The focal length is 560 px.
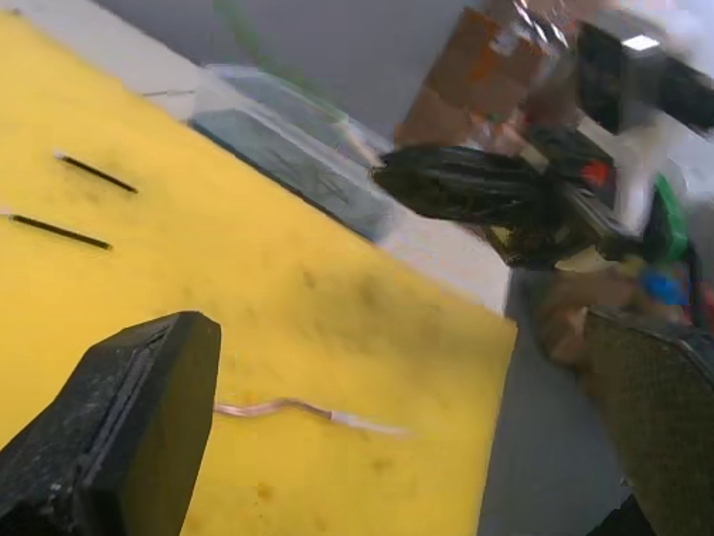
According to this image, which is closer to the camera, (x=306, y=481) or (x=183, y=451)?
(x=183, y=451)

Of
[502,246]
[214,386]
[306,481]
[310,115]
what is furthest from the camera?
[310,115]

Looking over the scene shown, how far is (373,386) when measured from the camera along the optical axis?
11.28 inches

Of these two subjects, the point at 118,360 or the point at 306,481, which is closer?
the point at 118,360

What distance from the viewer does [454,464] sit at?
10.47 inches

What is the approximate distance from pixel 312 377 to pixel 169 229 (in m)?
0.12

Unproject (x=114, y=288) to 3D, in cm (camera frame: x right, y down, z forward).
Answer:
(-11.1, 0.9, 25.2)

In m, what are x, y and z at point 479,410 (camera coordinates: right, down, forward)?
(0.070, 0.081, 0.316)

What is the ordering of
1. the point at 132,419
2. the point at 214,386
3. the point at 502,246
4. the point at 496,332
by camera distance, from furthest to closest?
1. the point at 496,332
2. the point at 502,246
3. the point at 214,386
4. the point at 132,419

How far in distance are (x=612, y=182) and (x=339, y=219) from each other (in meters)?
0.24

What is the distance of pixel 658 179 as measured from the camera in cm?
25.0

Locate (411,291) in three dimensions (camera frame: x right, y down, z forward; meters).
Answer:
(0.039, 0.017, 0.399)

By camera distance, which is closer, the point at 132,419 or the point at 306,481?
the point at 132,419

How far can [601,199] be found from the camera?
0.792 feet

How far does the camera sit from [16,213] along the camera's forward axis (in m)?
0.26

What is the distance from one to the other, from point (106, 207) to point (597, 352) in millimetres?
277

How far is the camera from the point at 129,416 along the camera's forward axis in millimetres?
63

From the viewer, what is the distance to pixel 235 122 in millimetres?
458

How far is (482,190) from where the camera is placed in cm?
24.1

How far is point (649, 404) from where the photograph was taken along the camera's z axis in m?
0.08

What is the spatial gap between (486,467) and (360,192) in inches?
9.10

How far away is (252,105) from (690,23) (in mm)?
303

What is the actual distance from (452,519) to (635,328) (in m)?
0.18
